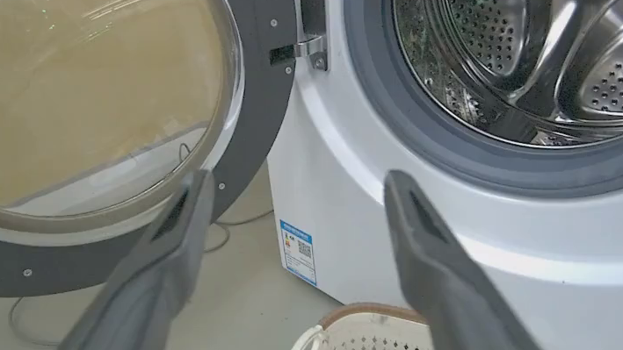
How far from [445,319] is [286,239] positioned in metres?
0.65

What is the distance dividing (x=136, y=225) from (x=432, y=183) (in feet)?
1.07

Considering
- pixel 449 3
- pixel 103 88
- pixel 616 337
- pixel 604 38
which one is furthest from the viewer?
pixel 449 3

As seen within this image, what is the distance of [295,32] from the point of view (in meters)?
0.47

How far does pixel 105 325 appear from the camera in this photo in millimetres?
68

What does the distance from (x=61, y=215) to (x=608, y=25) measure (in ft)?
2.50

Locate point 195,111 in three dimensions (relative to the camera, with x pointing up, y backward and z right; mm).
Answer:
(64, -427, -118)

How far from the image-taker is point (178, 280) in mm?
85

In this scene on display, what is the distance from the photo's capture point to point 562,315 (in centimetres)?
44.0

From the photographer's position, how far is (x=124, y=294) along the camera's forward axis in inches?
2.91

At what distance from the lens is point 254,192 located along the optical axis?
3.425 ft

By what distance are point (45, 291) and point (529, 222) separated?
488 mm

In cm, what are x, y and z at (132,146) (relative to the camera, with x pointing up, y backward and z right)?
(2.7, -40.8, -17.5)

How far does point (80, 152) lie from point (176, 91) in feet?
0.34

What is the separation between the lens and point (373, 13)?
0.47 metres

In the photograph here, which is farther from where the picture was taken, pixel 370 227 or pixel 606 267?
pixel 370 227

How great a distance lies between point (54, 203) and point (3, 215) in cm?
4.2

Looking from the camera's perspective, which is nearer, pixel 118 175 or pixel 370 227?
pixel 118 175

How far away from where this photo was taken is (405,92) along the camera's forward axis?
508mm

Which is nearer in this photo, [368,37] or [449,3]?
[368,37]

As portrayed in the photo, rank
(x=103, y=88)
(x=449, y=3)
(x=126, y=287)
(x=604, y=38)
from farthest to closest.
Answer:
1. (x=449, y=3)
2. (x=604, y=38)
3. (x=103, y=88)
4. (x=126, y=287)

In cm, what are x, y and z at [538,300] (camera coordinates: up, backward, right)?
(-12.8, -45.1, 22.9)

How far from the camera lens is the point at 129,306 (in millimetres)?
72
